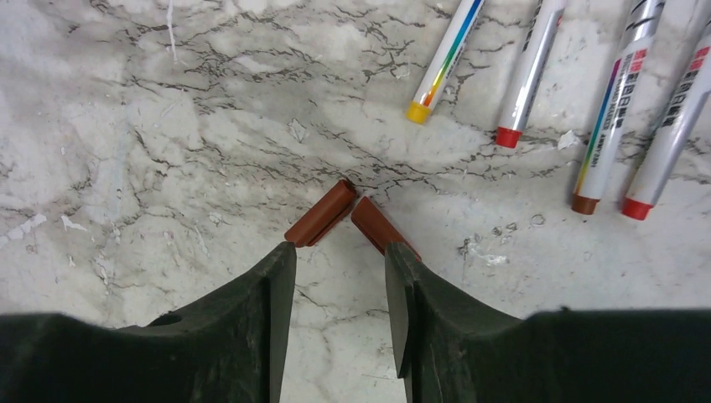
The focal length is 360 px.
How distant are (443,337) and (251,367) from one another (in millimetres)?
51

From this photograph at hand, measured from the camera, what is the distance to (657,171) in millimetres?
145

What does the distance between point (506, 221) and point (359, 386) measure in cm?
12.5

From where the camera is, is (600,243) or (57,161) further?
(57,161)

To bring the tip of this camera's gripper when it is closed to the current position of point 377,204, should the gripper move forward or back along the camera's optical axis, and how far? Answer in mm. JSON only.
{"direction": "forward", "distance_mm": 31}

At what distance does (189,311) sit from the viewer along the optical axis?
79mm

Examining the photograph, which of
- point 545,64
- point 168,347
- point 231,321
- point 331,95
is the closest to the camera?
point 168,347

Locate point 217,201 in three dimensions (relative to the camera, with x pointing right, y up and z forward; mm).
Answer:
(-76, 1, 196)

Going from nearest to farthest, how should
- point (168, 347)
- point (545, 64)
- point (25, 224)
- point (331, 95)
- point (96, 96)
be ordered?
point (168, 347)
point (545, 64)
point (331, 95)
point (96, 96)
point (25, 224)

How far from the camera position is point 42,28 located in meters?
0.190

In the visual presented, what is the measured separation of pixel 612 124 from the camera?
14.4cm

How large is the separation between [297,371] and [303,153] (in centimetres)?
12.9

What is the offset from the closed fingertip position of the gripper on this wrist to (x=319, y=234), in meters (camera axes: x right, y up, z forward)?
(-0.013, 0.003, 0.035)

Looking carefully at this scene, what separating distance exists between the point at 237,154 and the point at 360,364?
134 mm

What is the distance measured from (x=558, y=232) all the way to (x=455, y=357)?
0.449ft

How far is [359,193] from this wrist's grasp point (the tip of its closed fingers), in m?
0.040

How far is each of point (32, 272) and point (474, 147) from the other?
282 mm

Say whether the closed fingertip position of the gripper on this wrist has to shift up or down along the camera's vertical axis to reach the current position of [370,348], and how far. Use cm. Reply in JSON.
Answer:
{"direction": "down", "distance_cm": 6.2}

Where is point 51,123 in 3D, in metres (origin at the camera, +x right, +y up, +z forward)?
(-0.174, 0.045, 0.203)

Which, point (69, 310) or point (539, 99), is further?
point (69, 310)

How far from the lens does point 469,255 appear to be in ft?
0.583

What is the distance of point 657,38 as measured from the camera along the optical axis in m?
0.142

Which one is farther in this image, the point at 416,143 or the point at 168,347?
the point at 416,143

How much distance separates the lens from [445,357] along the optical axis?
0.061 m

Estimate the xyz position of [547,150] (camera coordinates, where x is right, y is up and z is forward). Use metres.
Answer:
(0.084, 0.024, 0.160)

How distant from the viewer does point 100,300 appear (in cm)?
22.9

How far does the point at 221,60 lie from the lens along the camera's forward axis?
0.177 metres
